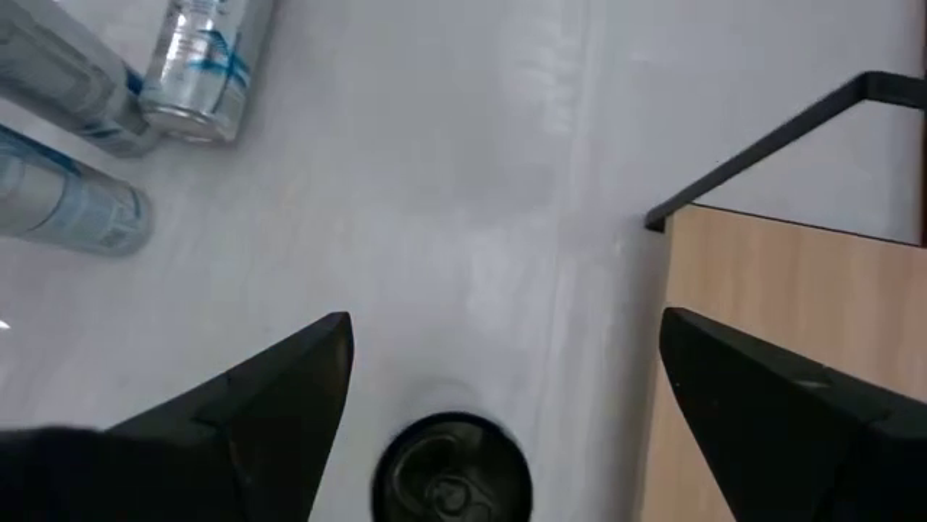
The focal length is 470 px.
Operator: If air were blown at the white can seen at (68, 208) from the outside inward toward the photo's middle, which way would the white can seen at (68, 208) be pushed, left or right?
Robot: Right.
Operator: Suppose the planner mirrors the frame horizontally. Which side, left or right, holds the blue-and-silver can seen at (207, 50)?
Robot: Right.
